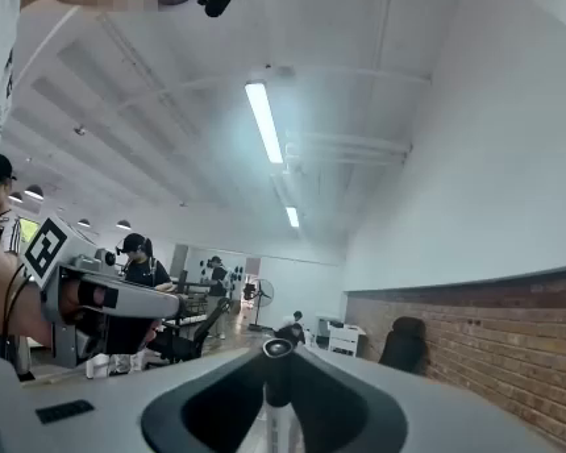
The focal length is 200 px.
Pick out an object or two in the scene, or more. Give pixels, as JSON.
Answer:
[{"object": "white marker", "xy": [270, 433]}]

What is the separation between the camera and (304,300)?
16.396 feet

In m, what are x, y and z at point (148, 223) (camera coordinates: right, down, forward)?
(-4.128, -0.199, 5.402)

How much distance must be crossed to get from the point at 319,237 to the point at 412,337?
13.254ft

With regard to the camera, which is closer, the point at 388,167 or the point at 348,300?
the point at 388,167

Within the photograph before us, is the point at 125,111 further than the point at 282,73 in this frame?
Yes

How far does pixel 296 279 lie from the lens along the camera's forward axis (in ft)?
16.832

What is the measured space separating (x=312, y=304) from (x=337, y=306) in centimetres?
67.4

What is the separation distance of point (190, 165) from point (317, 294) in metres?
4.283

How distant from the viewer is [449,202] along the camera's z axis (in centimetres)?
111.8

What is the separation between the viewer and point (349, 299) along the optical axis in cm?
474.7

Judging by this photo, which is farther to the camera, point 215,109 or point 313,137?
point 215,109

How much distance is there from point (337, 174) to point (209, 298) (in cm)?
390.8

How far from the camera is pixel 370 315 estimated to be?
281.6 centimetres

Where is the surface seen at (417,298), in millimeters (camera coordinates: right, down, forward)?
(1244, 620, 1549)

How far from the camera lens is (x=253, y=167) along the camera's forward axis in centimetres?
350.9

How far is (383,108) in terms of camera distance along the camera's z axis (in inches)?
71.74

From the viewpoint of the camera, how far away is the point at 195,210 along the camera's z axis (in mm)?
5535
